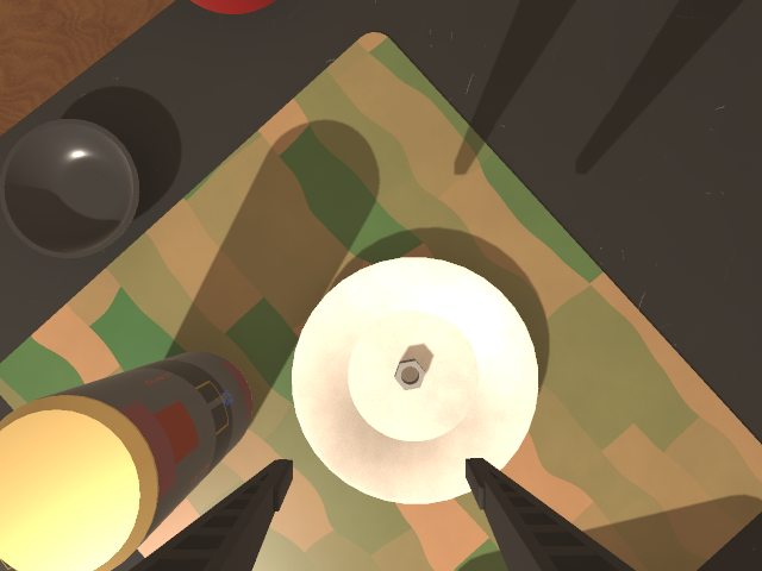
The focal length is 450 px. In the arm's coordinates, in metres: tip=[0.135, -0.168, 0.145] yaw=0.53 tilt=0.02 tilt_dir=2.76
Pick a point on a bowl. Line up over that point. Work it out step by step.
Bowl: at (69, 188)
Going straight down, the gripper lands at: (381, 393)
Offset right in the picture ≈ -0.190 m
Offset up in the picture ≈ 0.126 m
Picture right, in the arm's axes = (cos(yaw), sin(yaw)) = (cos(0.53), sin(0.53)) = (0.863, 0.506)
Picture up, in the arm's axes = (-sin(yaw), cos(yaw)) = (-0.506, 0.863)
Move = offset right · picture right + offset up · picture up = -0.190 · (0.863, 0.506) + 0.126 · (-0.506, 0.863) = (-0.228, 0.013) m
Goal = tip + move = (0.135, -0.168) + (-0.228, 0.013) = (-0.093, -0.155) m
Distance to move = √((-0.228)² + 0.013²) = 0.228 m
Lined up to begin with (within 0.02 m)? 0.228 ≥ 0.02, so no
